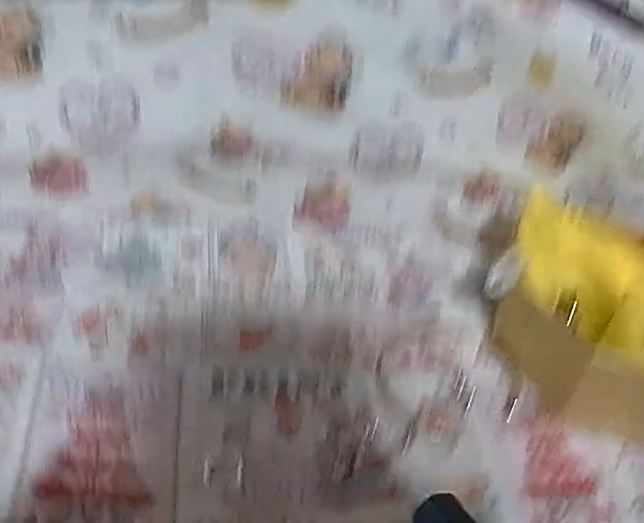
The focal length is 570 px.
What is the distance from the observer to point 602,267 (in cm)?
27.8

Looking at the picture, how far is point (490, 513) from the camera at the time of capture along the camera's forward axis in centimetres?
18.4

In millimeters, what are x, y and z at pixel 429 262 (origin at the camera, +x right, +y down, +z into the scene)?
(57, 0, 293)

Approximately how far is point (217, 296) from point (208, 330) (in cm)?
2.0

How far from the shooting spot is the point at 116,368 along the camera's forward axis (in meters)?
0.200

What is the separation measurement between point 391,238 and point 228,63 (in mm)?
125

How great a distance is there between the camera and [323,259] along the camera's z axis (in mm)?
274

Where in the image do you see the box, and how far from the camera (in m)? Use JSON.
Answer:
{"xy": [603, 319], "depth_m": 0.260}

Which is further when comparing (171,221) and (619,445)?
(171,221)

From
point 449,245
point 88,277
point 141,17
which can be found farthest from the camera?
point 449,245

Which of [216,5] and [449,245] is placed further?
[449,245]

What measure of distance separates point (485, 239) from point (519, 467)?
146 mm

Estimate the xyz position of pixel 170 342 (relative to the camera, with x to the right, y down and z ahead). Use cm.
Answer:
(-5.9, 3.2, 21.6)

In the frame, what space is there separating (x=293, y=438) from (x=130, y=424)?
5.8cm

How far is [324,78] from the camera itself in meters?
0.240

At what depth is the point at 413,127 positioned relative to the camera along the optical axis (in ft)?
0.864

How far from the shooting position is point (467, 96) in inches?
10.17

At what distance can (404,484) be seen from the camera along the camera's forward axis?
7.34 inches
